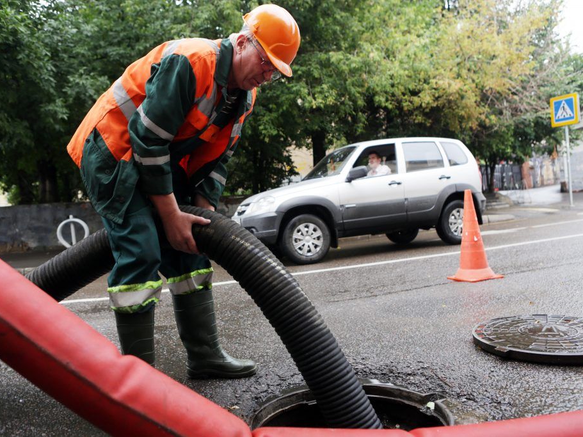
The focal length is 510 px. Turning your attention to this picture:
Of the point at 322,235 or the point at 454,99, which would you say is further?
the point at 454,99

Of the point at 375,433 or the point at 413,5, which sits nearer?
the point at 375,433

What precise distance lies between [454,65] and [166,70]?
38.7ft

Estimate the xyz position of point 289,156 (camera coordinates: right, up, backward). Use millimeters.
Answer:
(-51, 1670, -13633)

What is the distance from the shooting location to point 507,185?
34.7 metres

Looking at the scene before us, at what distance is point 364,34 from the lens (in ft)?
38.6

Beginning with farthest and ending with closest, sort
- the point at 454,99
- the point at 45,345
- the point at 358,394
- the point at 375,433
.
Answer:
the point at 454,99 > the point at 358,394 > the point at 375,433 > the point at 45,345

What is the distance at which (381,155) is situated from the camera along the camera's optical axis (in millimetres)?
8384

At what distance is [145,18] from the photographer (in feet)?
34.0

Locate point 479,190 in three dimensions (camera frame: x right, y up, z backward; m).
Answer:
(3.26, 0.48, -8.80)

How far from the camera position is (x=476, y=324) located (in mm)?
3726

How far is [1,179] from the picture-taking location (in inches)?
575

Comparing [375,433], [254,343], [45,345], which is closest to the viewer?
[45,345]

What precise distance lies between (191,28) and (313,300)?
7131 millimetres

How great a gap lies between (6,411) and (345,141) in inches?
470

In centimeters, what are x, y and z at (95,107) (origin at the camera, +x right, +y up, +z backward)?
(-98, 56, -253)

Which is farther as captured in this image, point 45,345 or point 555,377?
point 555,377

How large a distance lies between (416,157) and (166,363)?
20.9 ft

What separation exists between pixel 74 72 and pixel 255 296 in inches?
365

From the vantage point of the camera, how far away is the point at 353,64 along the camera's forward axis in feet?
33.8

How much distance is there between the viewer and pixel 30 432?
2.29m

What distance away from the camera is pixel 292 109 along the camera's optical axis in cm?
1063

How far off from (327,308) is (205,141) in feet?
7.63
